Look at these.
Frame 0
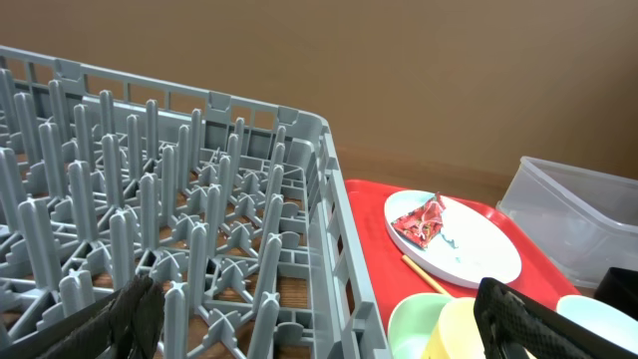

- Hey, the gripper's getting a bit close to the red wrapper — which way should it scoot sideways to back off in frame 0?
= left
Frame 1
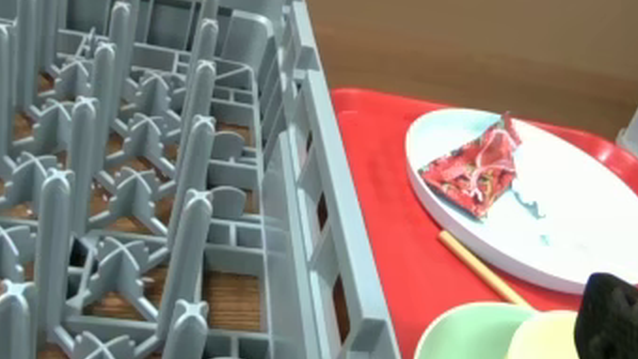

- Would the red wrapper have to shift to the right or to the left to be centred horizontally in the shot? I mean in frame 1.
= left
